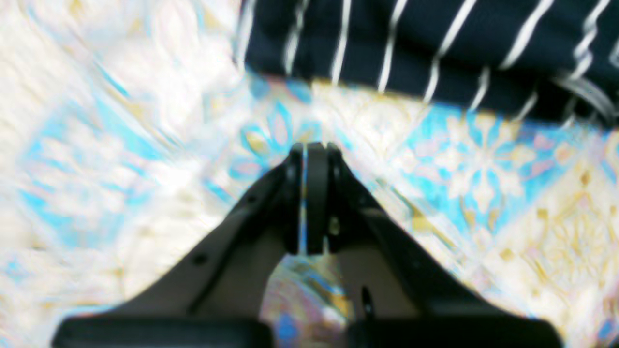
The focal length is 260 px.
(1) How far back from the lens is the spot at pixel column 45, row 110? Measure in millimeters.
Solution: 160 millimeters
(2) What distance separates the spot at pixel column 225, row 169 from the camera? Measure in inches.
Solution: 6.4 inches
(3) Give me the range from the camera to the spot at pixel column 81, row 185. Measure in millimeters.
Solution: 164 millimeters
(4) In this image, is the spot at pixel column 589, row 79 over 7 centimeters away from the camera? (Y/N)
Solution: Y
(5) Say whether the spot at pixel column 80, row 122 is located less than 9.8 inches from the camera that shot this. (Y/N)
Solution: Y
